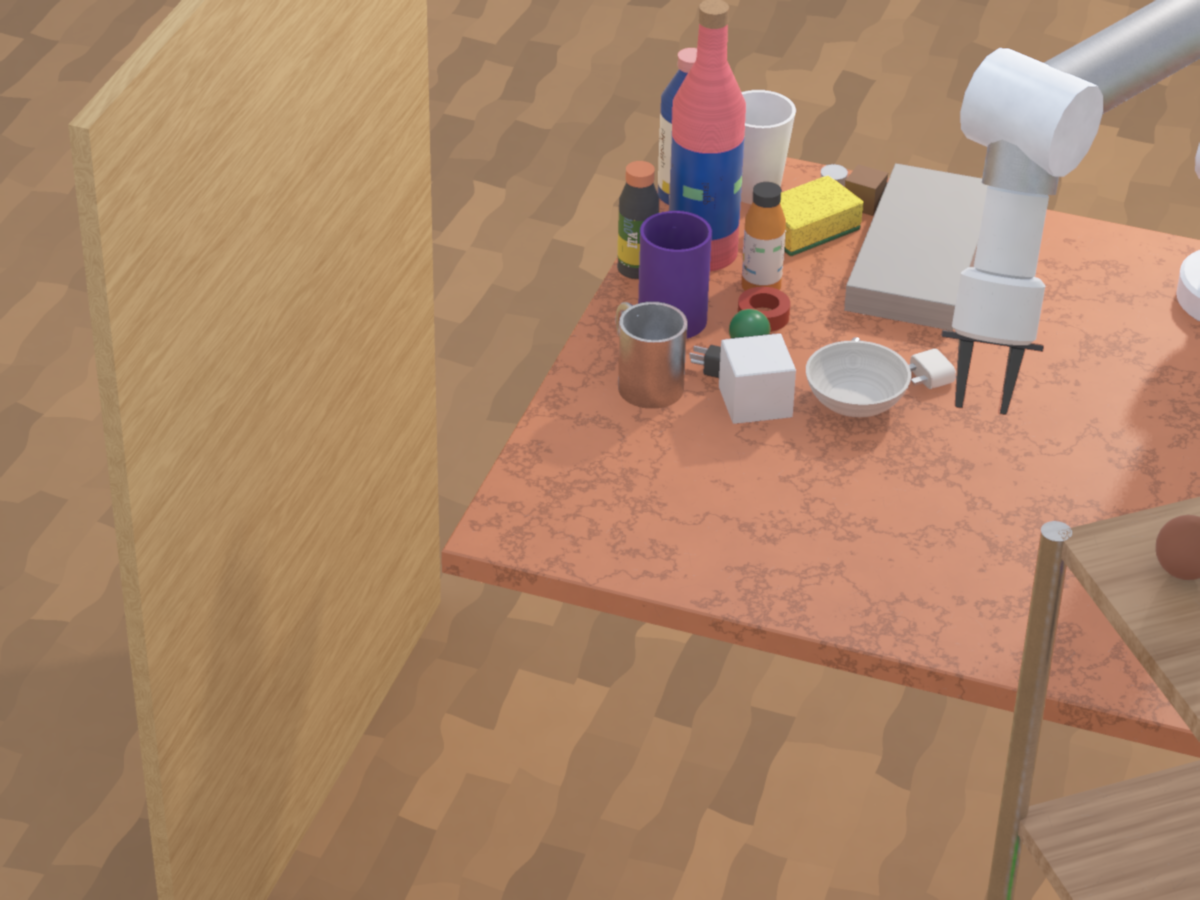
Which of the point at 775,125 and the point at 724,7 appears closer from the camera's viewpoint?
the point at 724,7

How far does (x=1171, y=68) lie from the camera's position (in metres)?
2.662

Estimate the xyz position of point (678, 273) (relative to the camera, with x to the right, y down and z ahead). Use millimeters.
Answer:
(80, -179, 2931)

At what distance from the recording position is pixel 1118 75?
262.1 cm

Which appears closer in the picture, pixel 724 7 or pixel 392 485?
pixel 724 7

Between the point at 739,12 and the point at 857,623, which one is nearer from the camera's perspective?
the point at 857,623

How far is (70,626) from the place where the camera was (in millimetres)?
3835

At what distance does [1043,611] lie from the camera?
6.448 ft

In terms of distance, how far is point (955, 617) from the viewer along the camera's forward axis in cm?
265.9

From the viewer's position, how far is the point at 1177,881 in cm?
205.0

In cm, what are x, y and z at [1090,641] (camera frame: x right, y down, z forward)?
(44.8, 17.5, 263.7)

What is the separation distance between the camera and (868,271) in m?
3.027

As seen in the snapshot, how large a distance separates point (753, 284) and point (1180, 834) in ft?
3.566

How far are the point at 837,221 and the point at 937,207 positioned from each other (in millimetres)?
110

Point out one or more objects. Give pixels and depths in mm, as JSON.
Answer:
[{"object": "box", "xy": [918, 247], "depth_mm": 3063}, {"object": "sponge", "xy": [819, 214], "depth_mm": 3101}]

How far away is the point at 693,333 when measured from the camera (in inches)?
117.58

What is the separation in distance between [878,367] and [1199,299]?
1.178 ft

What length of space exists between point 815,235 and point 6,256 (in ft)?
5.922
